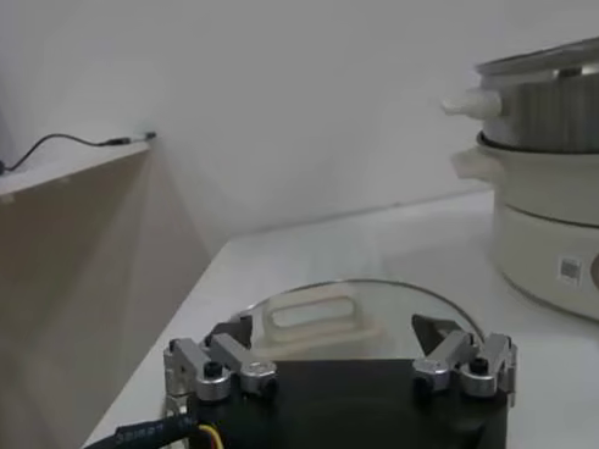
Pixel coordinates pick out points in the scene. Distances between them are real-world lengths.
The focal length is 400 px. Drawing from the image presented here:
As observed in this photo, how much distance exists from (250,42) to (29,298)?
689 mm

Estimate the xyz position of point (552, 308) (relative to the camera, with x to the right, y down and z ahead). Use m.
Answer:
(0.231, 0.076, 0.355)

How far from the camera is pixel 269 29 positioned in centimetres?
65.2

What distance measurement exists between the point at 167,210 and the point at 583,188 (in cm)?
66.1

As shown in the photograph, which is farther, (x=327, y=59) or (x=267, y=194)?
(x=267, y=194)

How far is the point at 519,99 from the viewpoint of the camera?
31.8 cm

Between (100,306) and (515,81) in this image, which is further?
(100,306)

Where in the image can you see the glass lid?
[333, 320]

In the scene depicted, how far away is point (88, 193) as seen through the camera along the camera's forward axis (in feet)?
2.516

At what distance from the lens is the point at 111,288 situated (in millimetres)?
825

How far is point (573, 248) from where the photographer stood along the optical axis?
30.9cm

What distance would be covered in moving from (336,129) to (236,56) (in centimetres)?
20.5

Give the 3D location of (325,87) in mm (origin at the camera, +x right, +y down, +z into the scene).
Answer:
(43, -229, 672)

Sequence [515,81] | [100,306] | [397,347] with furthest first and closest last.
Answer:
1. [100,306]
2. [397,347]
3. [515,81]

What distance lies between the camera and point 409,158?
69.5 cm

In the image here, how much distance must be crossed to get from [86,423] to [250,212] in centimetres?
67.2

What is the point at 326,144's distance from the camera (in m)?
0.701

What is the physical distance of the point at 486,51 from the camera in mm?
628
